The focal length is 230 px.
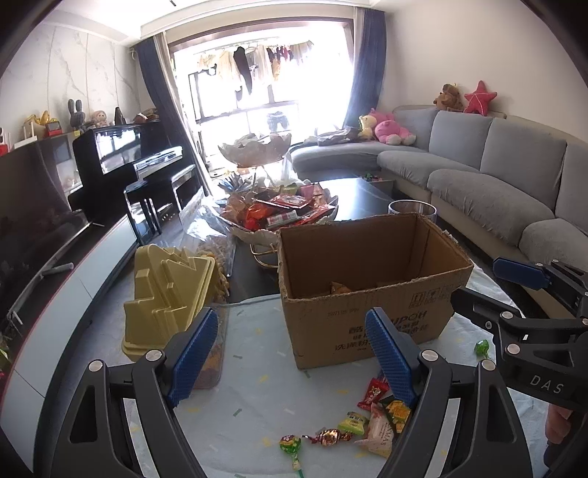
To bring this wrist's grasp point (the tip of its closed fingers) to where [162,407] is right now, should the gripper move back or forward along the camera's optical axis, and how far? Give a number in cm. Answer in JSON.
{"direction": "back", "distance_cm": 8.3}

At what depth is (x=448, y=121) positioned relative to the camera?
1.383 metres

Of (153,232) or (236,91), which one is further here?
(236,91)

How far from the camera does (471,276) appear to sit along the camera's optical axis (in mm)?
372

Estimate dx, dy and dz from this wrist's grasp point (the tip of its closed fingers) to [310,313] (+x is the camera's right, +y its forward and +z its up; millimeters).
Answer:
(19, 87, -28)

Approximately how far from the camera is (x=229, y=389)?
27.1 cm

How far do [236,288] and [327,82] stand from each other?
12.247 ft

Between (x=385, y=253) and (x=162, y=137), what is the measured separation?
2.761 metres

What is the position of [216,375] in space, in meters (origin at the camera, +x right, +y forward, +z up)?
(-0.110, 0.285, -0.185)

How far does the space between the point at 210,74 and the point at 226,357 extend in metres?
3.868

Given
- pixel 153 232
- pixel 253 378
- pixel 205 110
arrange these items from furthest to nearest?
pixel 205 110 → pixel 153 232 → pixel 253 378

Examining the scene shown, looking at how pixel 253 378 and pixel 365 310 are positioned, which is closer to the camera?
pixel 365 310

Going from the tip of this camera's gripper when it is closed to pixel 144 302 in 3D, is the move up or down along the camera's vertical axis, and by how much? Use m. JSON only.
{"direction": "down", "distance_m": 0.026}

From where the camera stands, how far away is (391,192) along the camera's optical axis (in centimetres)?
163.5

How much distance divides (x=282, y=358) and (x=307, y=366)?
46 mm

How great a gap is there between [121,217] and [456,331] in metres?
1.768

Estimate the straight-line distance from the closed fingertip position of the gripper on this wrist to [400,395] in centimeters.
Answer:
8.0

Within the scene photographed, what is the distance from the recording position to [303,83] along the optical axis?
296.8 centimetres

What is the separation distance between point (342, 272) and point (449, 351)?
228 millimetres

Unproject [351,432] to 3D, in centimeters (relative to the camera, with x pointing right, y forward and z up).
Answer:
(6.8, 18.8, -20.6)

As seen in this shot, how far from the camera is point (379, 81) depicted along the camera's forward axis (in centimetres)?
207.4

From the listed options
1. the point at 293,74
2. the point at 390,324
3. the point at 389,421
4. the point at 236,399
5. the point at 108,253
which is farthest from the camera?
the point at 293,74

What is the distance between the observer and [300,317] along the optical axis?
0.219 m

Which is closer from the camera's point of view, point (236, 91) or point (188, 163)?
point (188, 163)

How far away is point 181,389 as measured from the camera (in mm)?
65

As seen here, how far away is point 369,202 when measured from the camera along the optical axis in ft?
2.557

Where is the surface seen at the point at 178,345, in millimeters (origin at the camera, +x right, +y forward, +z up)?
(-46, 78, -39)
